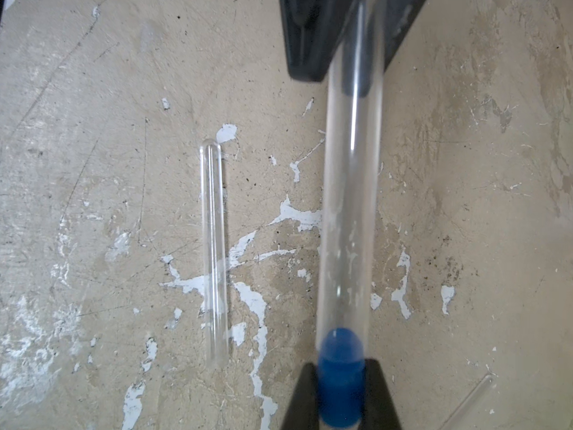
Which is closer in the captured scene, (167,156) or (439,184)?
(167,156)

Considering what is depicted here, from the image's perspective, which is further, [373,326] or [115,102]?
[373,326]

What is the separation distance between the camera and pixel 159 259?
22.3 cm

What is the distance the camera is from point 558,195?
1.264ft

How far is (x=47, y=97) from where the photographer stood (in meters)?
0.203

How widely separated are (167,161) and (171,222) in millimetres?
39

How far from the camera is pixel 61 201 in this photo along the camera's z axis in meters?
0.206

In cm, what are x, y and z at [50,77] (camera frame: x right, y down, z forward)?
(-13.7, -7.6, 20.3)

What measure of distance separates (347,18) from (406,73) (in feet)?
0.853

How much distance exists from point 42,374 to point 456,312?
352 mm

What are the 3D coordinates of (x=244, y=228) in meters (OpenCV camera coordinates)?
(-0.030, 0.009, 0.241)

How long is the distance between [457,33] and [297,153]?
23.9cm

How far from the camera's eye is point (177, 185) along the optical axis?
226 mm

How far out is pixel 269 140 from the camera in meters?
0.246

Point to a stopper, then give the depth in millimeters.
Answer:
[339,373], 81 millimeters

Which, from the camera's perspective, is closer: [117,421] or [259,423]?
[117,421]

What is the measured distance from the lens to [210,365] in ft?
0.772

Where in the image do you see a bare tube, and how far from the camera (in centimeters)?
(213,252), 23.0 centimeters

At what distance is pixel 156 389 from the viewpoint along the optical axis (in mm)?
225
